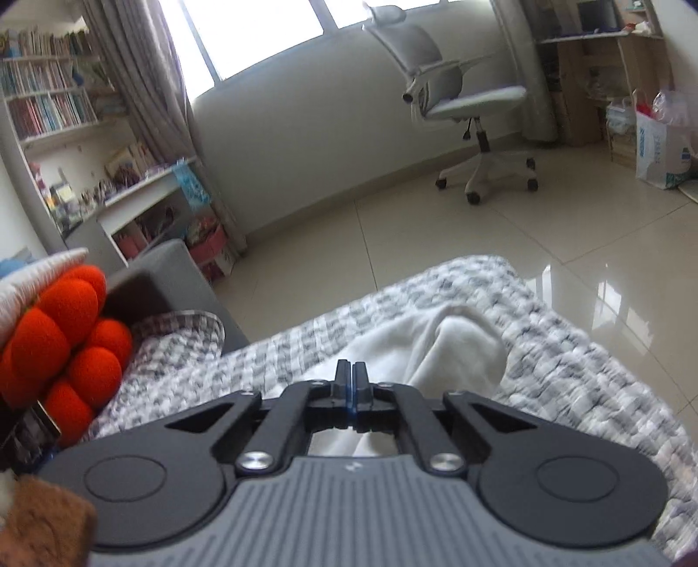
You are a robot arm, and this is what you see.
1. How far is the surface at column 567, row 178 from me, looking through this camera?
1.27 metres.
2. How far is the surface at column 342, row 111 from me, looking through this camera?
1.79 metres.
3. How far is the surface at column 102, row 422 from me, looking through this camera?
0.40 metres.
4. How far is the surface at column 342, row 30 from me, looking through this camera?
1.51 metres.
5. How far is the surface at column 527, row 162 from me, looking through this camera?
1.47 metres.
